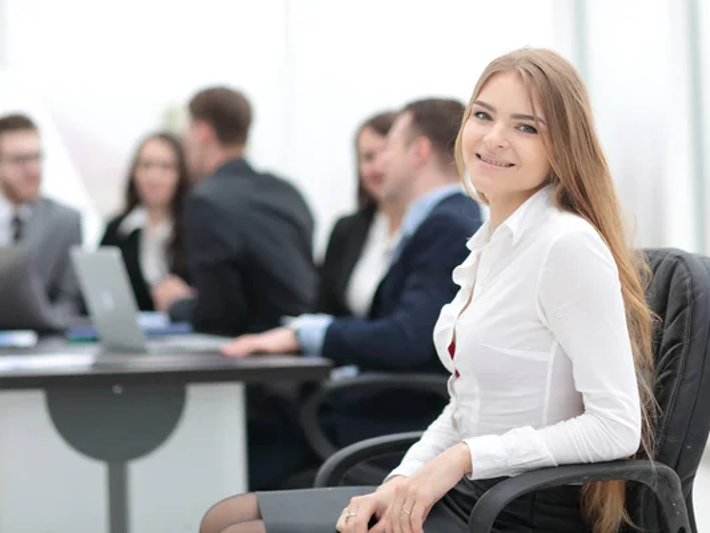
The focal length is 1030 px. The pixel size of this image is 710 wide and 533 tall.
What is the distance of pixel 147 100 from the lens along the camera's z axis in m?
6.34

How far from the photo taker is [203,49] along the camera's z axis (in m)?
6.31

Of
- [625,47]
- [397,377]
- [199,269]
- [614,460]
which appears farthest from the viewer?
[625,47]

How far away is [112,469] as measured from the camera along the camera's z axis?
8.15ft

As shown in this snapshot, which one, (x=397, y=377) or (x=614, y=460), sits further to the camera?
(x=397, y=377)

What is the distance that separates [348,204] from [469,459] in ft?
16.7

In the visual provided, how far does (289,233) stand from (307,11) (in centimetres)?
343

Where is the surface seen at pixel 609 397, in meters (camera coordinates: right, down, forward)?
(0.36, 0.18, 1.45)

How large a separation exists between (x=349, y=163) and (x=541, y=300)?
16.6ft

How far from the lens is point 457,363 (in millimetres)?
1592

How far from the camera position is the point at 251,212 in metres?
3.20

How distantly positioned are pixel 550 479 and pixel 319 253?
470 centimetres

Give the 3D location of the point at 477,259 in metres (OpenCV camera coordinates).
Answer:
(0.20, -0.01, 1.70)

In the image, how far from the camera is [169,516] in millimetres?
2582

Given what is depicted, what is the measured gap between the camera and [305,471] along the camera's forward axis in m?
2.75

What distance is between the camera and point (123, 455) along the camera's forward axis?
2486 millimetres

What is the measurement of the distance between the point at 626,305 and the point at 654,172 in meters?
2.62

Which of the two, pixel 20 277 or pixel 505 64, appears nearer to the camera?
pixel 505 64

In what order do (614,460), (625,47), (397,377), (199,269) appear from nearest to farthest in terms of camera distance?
(614,460) → (397,377) → (199,269) → (625,47)

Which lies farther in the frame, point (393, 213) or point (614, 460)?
point (393, 213)

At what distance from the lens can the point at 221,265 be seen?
3.07m

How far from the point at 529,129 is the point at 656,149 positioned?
8.78 feet

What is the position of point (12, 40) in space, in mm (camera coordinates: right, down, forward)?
(-2119, -1398, 6349)
